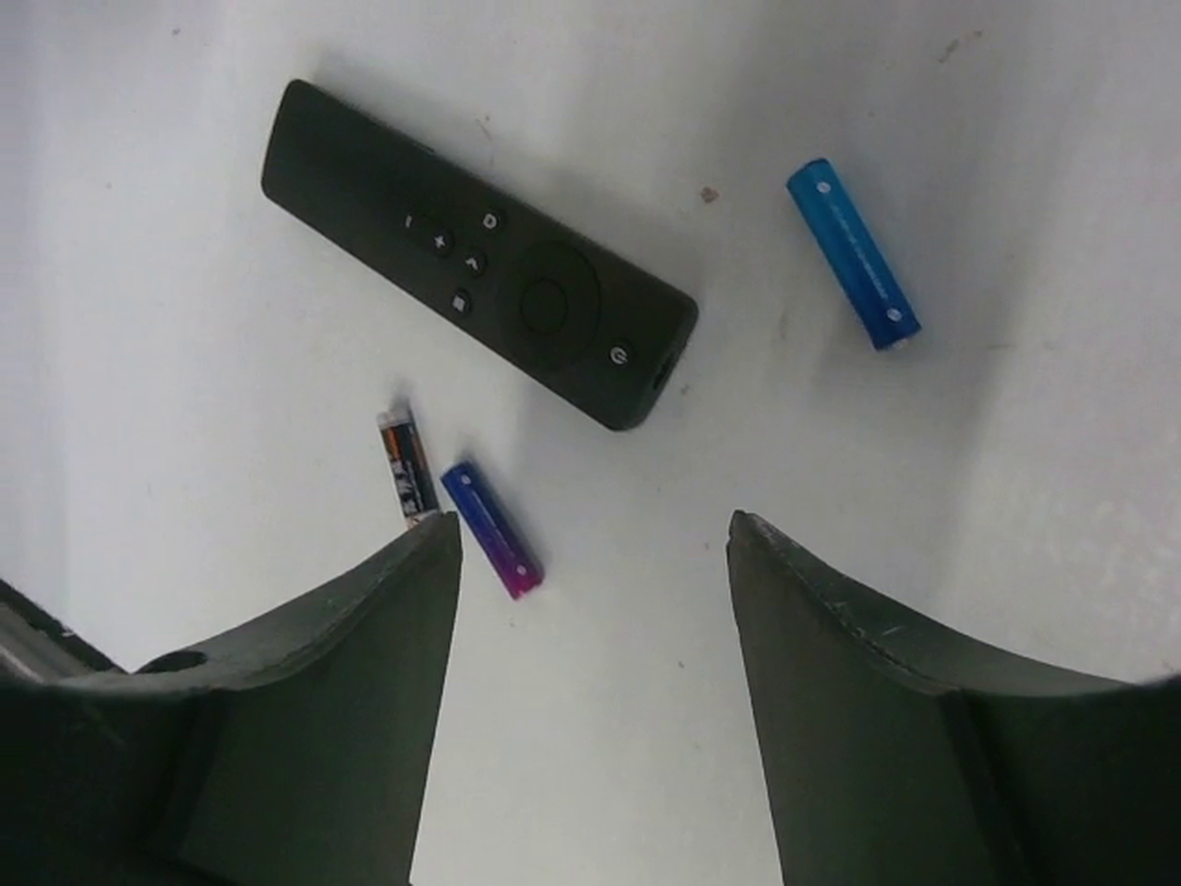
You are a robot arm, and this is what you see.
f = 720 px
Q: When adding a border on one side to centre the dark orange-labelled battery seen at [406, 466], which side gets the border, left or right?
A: Left.
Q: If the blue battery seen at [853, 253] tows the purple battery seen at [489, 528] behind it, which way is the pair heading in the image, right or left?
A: Right.
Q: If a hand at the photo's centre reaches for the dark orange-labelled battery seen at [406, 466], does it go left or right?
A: Left.
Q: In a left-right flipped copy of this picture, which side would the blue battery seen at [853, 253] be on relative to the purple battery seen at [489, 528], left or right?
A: Left.
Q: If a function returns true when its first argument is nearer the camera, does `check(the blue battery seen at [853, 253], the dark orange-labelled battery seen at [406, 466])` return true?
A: Yes.
